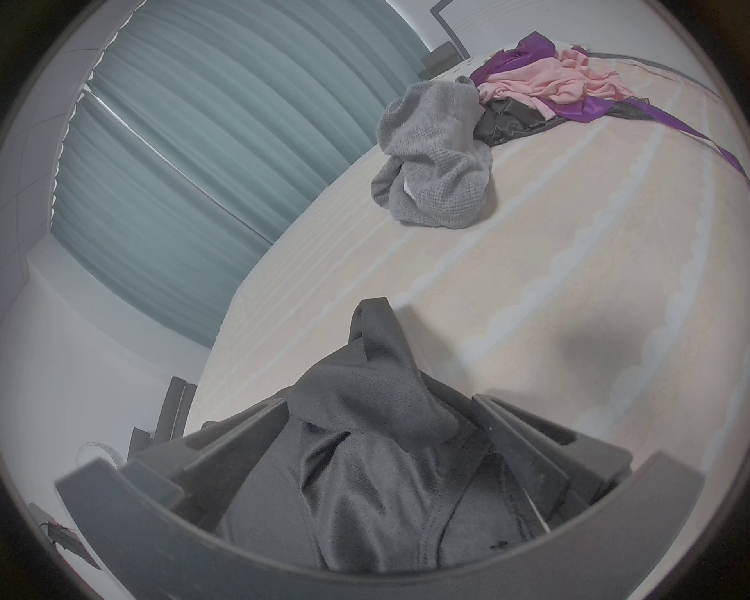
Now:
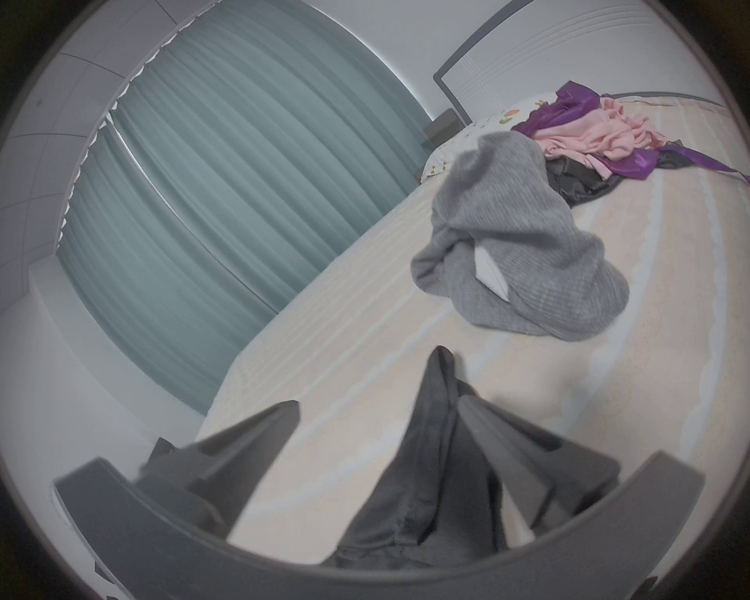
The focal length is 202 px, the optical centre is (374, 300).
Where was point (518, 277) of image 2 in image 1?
[412, 184]
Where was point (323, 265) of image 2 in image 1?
[314, 195]
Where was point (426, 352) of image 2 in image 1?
[370, 245]
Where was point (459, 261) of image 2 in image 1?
[399, 180]
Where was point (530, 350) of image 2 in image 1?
[427, 236]
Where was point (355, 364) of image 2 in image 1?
[327, 262]
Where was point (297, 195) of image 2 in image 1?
[287, 128]
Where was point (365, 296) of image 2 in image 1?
[342, 216]
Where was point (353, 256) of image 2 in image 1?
[341, 185]
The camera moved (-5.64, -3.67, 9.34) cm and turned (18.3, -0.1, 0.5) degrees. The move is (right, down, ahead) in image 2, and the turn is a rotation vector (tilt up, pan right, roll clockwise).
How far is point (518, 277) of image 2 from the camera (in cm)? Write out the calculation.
Match in image 1: (412, 184)
Lens distortion: too large to triangulate
Depth ≈ 11.4 cm
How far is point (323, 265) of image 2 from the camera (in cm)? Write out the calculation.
Match in image 1: (314, 195)
Lens distortion: too large to triangulate
Depth ≈ 131.0 cm
